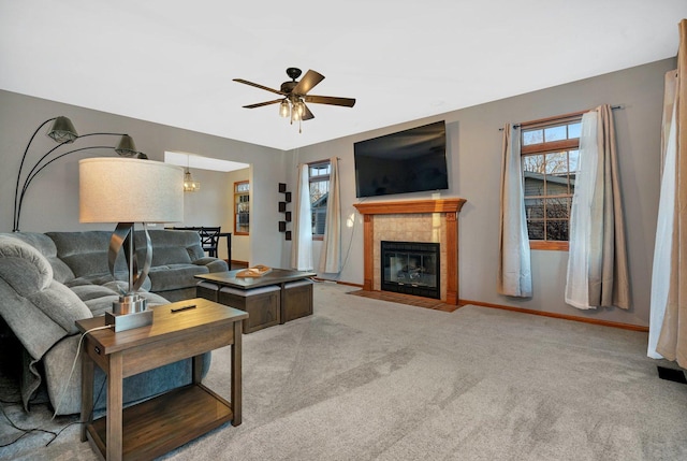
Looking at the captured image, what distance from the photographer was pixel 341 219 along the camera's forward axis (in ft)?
19.0

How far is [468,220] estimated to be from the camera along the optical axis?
14.3 feet

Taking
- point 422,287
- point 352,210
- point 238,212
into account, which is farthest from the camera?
point 238,212

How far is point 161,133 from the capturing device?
501 cm

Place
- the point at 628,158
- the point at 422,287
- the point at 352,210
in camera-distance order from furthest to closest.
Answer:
the point at 352,210, the point at 422,287, the point at 628,158

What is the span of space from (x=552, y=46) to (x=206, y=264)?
14.9ft

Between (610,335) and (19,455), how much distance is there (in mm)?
4211

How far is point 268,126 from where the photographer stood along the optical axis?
202 inches

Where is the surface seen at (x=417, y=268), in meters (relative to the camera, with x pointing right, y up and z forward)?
(1.09, -0.56, 4.82)

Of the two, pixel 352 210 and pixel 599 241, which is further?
pixel 352 210

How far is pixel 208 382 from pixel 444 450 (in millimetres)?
1490

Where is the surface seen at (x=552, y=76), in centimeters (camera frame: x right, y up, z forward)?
(221, 163, 345)

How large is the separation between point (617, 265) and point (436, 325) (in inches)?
73.2

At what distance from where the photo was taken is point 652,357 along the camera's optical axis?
7.84 feet

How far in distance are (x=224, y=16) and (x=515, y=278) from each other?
3.86 meters

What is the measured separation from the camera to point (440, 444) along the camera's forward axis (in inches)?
59.7

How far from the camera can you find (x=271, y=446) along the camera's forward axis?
58.8 inches

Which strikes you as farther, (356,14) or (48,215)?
(48,215)

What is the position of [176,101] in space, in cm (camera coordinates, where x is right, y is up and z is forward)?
(-212, 163, 412)

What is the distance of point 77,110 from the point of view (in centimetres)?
425

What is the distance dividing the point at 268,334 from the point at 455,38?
310 cm

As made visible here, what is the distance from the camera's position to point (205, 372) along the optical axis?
2.03m

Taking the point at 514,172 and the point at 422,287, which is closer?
the point at 514,172
